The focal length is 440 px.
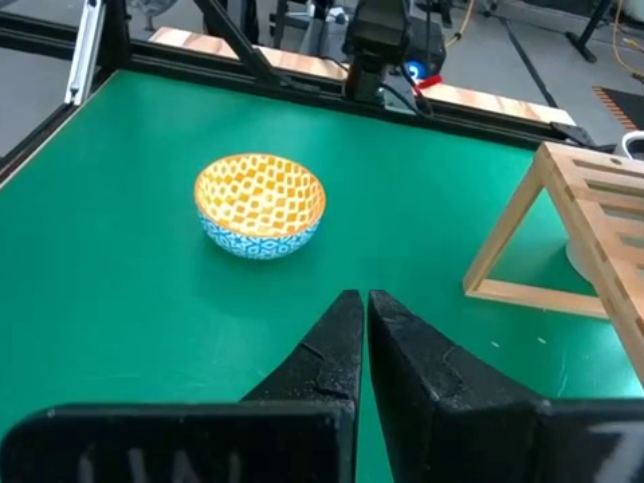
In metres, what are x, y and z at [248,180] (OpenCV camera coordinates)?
(-0.075, -0.063, 0.454)

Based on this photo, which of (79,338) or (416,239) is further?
(416,239)

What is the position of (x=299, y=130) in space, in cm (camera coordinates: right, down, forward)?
(-3.0, -15.4, 61.2)

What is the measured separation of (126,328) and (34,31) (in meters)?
0.559

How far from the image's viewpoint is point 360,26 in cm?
59.2

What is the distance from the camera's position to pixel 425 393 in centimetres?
6.1

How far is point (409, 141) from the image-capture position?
0.643m

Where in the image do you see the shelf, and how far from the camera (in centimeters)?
(616, 255), 23.5 centimeters

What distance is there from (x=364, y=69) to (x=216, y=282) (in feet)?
1.333

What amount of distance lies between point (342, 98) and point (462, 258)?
337 mm

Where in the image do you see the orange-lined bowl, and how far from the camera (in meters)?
(260,205), 0.454 meters

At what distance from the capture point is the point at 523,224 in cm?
54.0

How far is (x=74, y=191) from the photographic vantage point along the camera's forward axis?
0.447 metres

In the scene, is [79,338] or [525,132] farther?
[525,132]

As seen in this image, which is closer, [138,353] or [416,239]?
[138,353]

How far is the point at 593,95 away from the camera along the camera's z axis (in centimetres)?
330.3

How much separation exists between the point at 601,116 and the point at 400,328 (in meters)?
3.669

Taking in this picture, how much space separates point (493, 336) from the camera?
1.310 ft

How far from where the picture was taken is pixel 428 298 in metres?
0.421
